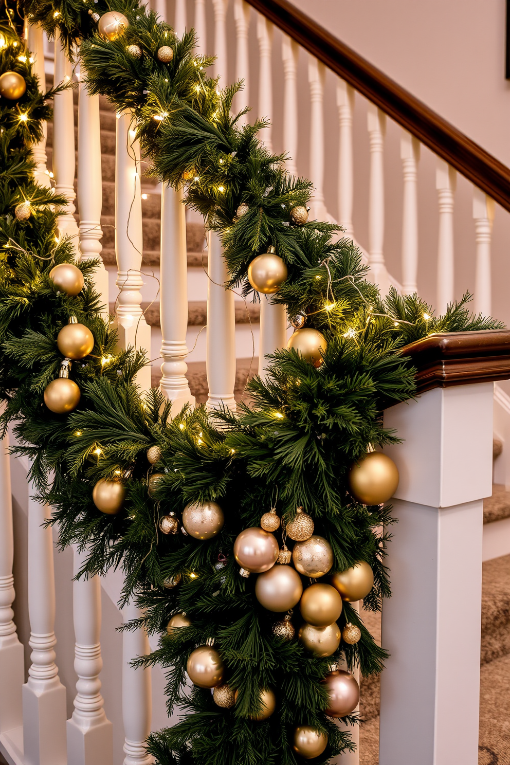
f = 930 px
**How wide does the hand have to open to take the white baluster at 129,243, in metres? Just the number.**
0.04

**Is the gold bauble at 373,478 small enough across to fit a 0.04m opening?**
nope

